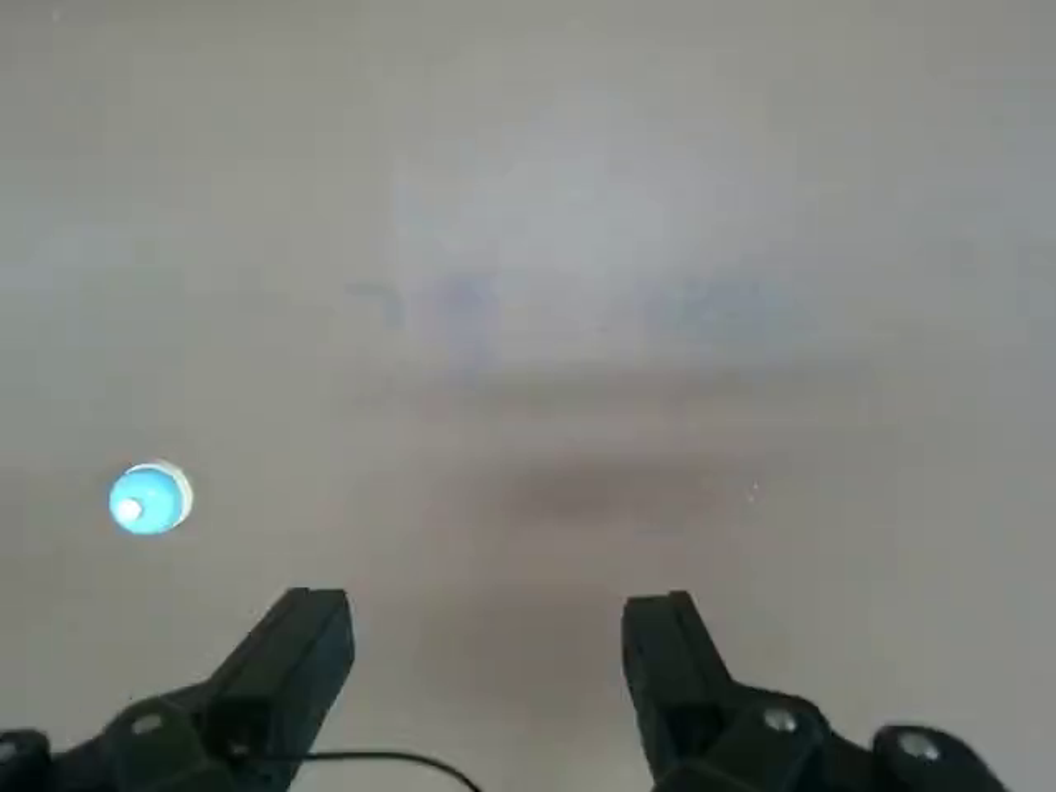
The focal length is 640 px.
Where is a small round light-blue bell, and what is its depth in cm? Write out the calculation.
Location: (152, 495)
Edges: (150, 462), (150, 533)
Apparent size = 533 - 462 = 71 px
Actual size ≈ 6.2 cm
Distance = focal length * actual size / apparent size = 640 * 6.2 / 71 = 55.9 cm
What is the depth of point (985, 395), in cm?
51.8
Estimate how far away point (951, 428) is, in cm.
52.5
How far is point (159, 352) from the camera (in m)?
0.55
